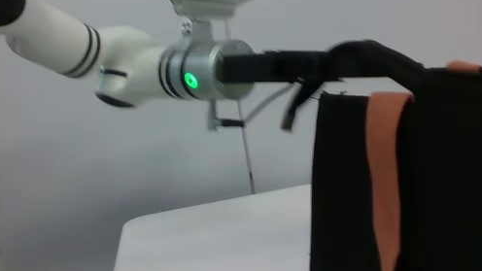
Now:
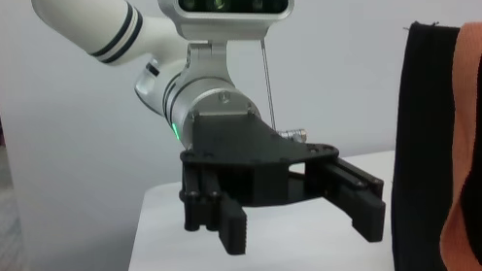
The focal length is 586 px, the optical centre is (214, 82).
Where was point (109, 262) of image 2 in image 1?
out of view
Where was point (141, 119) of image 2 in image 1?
[118, 150]
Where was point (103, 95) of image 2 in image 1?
[81, 128]
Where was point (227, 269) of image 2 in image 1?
out of view
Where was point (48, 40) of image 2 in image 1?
[26, 76]
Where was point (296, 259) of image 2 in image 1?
out of view
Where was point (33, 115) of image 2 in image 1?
[13, 149]
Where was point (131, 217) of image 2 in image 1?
[111, 244]
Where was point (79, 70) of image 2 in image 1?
[57, 104]
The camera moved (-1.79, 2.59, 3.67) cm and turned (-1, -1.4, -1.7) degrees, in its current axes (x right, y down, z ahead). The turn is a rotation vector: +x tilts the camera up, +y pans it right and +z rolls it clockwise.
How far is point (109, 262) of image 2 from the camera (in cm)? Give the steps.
Same point in image 1: out of view, so can't triangulate
Depth ≈ 84.0 cm
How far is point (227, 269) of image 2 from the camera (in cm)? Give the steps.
Same point in image 1: out of view, so can't triangulate
Depth ≈ 55.4 cm
